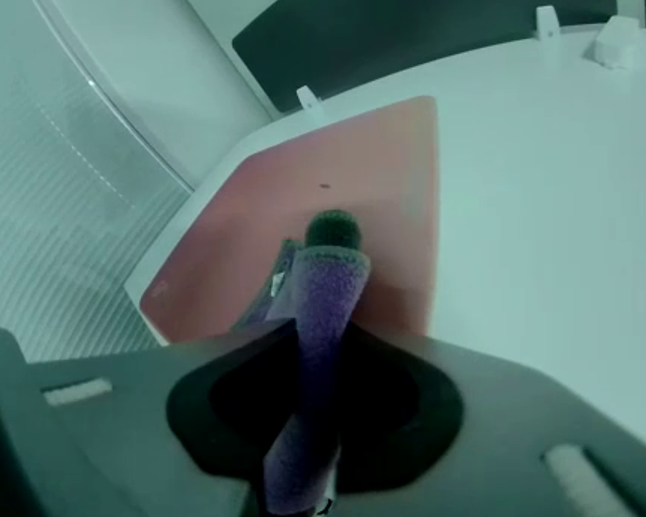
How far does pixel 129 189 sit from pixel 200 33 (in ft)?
2.070

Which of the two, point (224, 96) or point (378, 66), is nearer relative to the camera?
point (378, 66)

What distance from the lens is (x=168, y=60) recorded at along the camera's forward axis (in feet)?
1.539

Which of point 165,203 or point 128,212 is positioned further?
point 165,203

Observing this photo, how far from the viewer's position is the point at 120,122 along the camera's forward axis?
0.442 m

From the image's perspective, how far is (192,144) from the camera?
0.605 metres

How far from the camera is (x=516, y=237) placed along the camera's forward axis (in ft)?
0.454

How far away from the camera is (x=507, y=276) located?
0.438 ft

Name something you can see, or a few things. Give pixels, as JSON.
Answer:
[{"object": "cloth", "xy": [327, 289]}]

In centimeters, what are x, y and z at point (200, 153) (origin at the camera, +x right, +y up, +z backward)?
(-40.6, 32.8, -63.1)

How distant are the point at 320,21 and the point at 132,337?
928 millimetres

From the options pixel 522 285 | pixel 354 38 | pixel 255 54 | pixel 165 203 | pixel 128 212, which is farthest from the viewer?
pixel 165 203

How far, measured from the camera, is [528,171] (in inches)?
5.84

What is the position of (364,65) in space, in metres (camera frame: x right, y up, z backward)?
(0.093, 0.412, -0.372)

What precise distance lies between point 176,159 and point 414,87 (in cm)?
67.6

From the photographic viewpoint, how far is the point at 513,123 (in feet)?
0.567

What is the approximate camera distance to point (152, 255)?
0.530 m

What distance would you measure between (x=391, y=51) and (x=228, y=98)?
63.2 cm
